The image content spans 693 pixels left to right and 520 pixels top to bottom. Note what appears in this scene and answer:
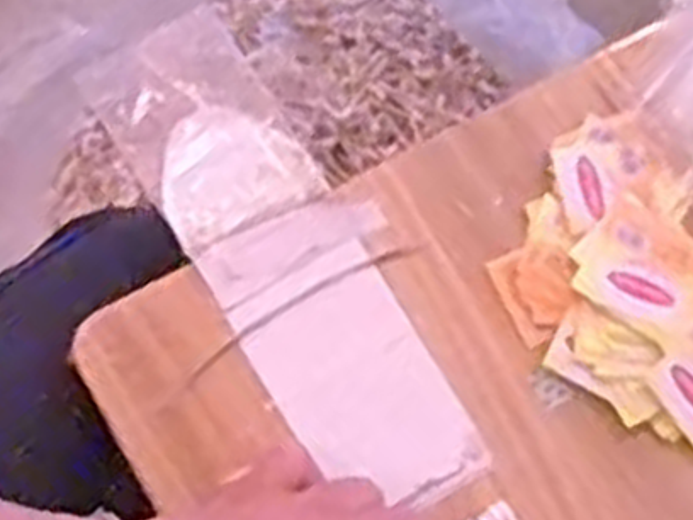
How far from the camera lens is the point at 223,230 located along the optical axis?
52.7 centimetres

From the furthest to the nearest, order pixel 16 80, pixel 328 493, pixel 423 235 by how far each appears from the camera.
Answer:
pixel 16 80, pixel 423 235, pixel 328 493

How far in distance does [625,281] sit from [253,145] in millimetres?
161

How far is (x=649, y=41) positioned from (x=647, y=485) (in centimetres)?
18.8

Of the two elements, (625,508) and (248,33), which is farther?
(248,33)

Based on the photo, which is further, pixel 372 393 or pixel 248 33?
pixel 248 33

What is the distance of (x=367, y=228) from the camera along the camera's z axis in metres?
0.535

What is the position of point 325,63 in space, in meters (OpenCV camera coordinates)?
(-0.016, -0.149, 0.991)

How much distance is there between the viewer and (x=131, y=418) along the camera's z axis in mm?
509

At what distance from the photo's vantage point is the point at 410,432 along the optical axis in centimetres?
51.4

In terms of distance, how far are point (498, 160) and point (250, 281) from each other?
0.379ft

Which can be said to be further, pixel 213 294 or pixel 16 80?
pixel 16 80

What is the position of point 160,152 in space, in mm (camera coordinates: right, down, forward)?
(-75, -44, 532)

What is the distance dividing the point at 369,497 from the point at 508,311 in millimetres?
100

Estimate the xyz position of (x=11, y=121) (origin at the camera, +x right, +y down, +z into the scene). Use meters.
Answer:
(-0.238, -0.098, 0.933)

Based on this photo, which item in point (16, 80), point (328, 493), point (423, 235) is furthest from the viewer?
point (16, 80)

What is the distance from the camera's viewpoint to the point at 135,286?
524 mm

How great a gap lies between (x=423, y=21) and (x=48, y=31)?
0.295m

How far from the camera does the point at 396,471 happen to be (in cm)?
50.8

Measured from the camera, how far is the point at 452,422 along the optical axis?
51.8 centimetres

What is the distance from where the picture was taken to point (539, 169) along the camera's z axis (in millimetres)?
548

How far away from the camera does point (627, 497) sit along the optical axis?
51.5 centimetres

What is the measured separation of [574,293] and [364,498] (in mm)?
122
